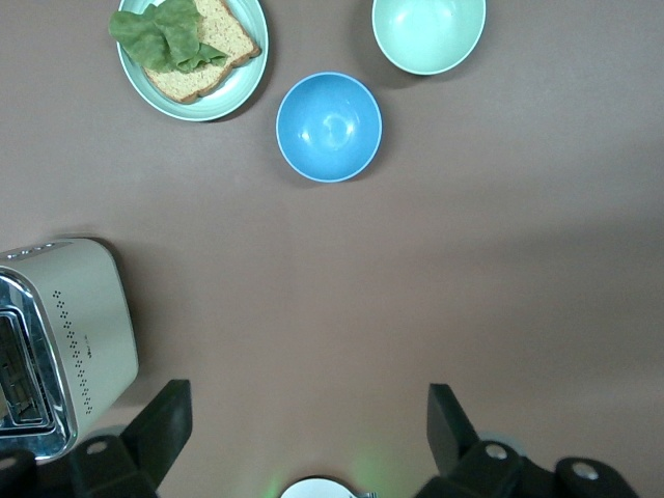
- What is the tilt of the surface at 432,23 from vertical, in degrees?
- 84 degrees.
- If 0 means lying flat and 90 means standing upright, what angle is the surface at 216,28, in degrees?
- 1 degree.
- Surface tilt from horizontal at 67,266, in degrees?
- 90 degrees.
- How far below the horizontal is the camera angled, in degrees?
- 77 degrees.
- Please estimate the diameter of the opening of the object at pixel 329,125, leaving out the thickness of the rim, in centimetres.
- 12.4 centimeters.
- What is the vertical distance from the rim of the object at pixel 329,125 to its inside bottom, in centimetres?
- 4.1 centimeters.
